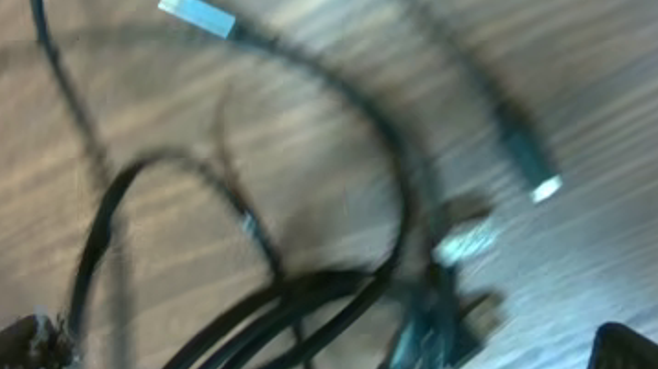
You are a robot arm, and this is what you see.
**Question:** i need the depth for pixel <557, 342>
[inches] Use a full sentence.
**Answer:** Pixel <557, 342> lies at roughly 9.3 in from the camera.

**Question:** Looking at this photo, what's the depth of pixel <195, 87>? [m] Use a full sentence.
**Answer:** The depth of pixel <195, 87> is 0.233 m.

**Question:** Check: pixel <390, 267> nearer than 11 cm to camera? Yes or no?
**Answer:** no

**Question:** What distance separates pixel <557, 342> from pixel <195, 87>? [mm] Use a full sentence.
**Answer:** Pixel <557, 342> and pixel <195, 87> are 174 mm apart.

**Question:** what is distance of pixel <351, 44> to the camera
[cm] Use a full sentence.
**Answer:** Pixel <351, 44> sits 21.5 cm from the camera.

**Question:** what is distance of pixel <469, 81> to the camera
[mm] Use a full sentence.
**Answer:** Pixel <469, 81> lies at roughly 211 mm from the camera.

